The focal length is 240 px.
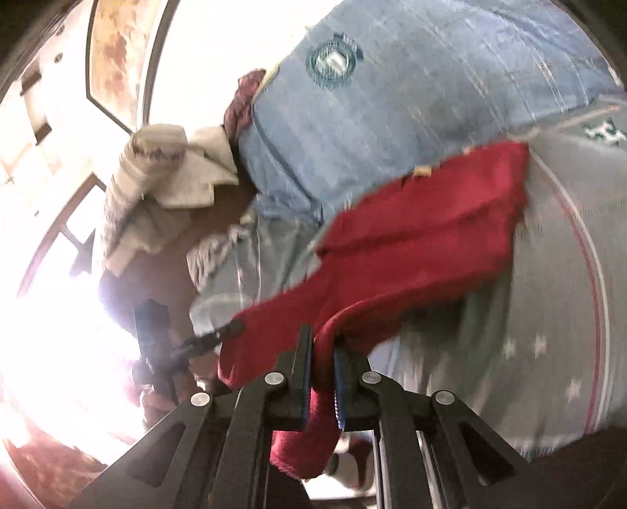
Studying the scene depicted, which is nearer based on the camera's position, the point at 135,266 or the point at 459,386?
the point at 459,386

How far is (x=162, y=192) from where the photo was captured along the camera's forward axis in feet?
2.257

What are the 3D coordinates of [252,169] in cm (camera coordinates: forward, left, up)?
(82.4, 23.1, 34.5)

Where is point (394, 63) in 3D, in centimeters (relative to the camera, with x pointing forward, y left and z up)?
(35.6, -16.4, 41.8)

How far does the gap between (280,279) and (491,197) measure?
19.82 inches

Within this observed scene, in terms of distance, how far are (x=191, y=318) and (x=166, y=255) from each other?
0.246 m

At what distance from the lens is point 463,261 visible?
7.22 inches

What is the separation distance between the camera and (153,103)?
3.448ft

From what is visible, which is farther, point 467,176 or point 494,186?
point 467,176

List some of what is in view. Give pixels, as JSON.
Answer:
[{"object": "red cloth", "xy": [423, 235]}]

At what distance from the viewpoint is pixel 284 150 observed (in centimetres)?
69.0

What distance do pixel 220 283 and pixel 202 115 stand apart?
2.860 feet

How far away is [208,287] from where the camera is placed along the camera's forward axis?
0.704 m

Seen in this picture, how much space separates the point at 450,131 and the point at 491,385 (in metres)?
0.456

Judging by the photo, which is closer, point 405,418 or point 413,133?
point 405,418

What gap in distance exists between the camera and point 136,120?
1.167 meters

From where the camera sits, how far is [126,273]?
666 mm

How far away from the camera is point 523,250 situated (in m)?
0.159
